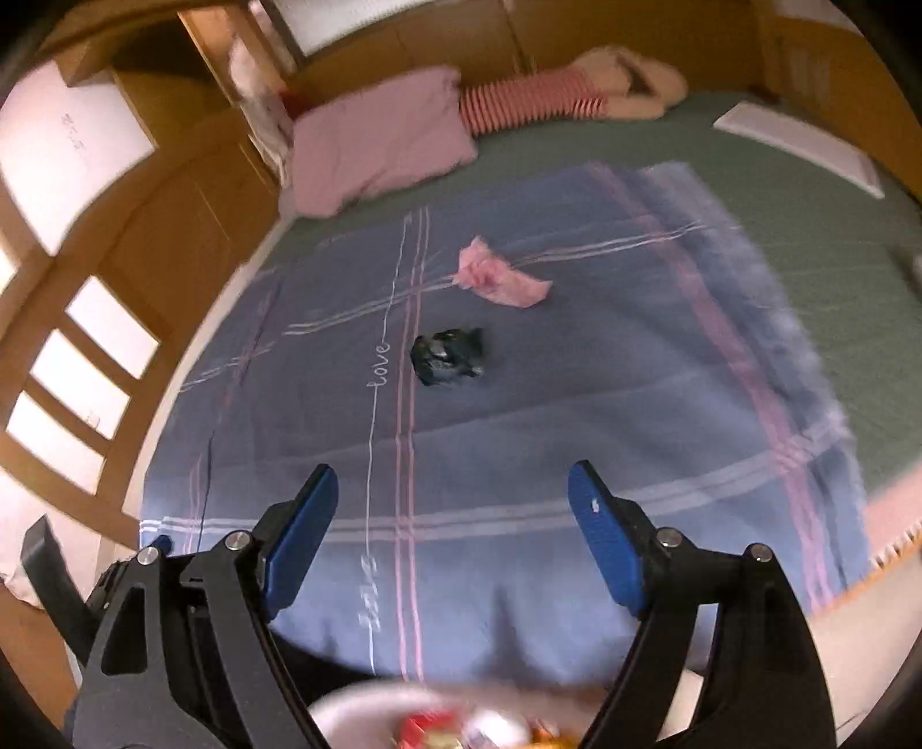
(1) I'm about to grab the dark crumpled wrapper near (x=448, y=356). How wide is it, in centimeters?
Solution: The estimated width of the dark crumpled wrapper near (x=448, y=356) is 4.6 cm.
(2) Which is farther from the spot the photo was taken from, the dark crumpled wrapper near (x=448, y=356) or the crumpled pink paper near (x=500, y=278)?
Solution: Comparing the dark crumpled wrapper near (x=448, y=356) with the crumpled pink paper near (x=500, y=278), the object at greater depth is the crumpled pink paper.
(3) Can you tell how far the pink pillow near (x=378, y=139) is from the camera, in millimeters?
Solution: The range from the camera to the pink pillow near (x=378, y=139) is 741 mm.
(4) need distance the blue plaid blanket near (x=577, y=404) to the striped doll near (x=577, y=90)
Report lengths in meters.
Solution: The actual distance between the blue plaid blanket near (x=577, y=404) and the striped doll near (x=577, y=90) is close to 0.925 m.
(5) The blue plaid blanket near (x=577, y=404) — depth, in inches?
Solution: The z-distance from the camera to the blue plaid blanket near (x=577, y=404) is 11.4 in.
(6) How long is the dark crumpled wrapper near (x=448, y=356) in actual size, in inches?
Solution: A ruler laid along the dark crumpled wrapper near (x=448, y=356) would read about 2.7 in.
